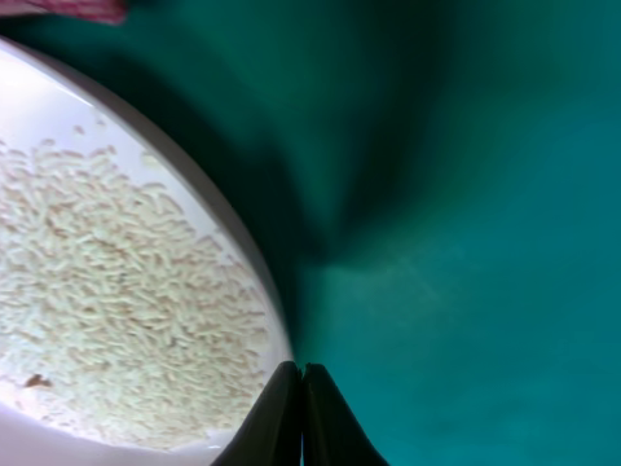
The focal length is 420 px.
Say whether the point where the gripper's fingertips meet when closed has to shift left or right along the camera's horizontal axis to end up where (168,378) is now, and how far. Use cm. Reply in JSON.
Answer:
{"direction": "left", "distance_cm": 4.4}

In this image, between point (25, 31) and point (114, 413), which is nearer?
point (25, 31)

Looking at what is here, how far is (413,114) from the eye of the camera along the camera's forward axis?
9.3cm

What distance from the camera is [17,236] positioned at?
4.63 inches

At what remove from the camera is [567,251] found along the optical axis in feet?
0.334

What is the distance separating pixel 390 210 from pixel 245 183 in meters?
0.038

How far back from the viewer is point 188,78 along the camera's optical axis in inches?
3.85

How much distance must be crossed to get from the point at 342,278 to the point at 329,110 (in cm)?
4.6

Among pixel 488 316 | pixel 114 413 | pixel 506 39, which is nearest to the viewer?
pixel 506 39

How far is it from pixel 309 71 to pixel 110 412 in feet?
0.454

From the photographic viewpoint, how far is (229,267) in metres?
0.111

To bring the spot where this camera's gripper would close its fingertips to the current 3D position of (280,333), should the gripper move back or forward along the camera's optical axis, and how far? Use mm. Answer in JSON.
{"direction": "forward", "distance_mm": 25}

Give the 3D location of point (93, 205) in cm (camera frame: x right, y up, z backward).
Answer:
(-5.7, 0.7, -10.8)

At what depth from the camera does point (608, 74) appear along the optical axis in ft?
0.271

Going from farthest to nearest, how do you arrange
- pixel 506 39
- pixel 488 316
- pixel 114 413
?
pixel 114 413
pixel 488 316
pixel 506 39

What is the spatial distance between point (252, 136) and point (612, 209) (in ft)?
0.276

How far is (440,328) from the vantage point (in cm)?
11.9

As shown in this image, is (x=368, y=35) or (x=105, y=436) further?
(x=105, y=436)

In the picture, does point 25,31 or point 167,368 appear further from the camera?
point 167,368

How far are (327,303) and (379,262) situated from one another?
2.1 cm

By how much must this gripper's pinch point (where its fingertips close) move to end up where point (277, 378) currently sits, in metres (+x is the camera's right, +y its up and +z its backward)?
(-0.004, 0.006, 0.012)

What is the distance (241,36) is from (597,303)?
0.354 feet

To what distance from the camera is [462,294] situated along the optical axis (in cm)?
11.3

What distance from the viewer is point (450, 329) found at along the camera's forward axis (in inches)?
4.69

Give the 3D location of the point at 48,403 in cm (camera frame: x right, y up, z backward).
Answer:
(-10.0, -6.5, -15.7)

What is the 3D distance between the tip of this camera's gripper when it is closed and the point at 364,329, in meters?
0.035

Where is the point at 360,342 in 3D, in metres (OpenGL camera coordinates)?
(0.015, -0.033, -0.128)
